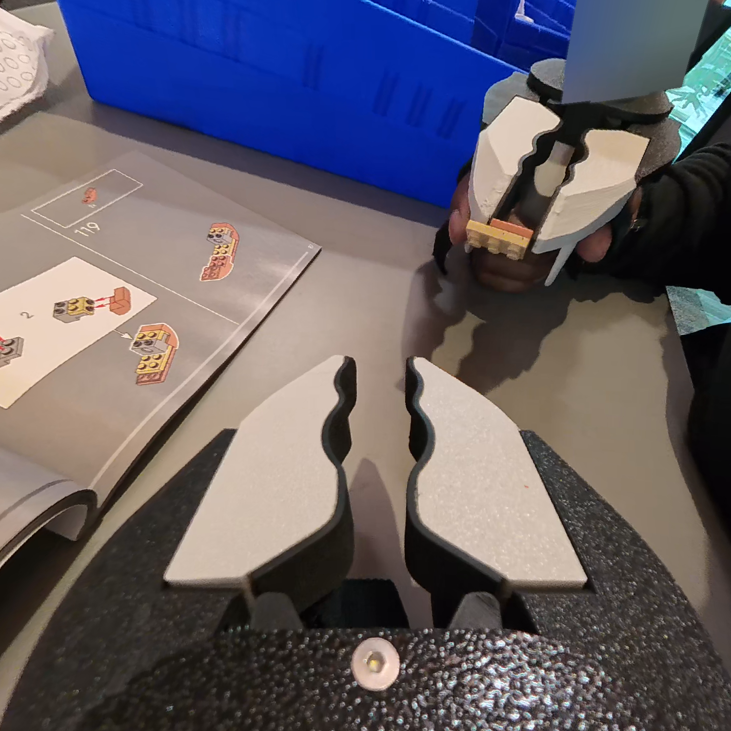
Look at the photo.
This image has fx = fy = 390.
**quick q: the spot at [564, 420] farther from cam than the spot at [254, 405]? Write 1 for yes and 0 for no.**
1

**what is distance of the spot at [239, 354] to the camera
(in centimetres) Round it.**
roughly 19 cm

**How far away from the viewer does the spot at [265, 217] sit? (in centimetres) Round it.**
roughly 26 cm

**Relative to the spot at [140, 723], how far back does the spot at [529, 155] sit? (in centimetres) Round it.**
roughly 13 cm

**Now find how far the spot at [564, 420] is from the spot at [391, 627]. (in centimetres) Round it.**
roughly 16 cm

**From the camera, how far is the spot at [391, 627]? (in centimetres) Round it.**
roughly 14 cm

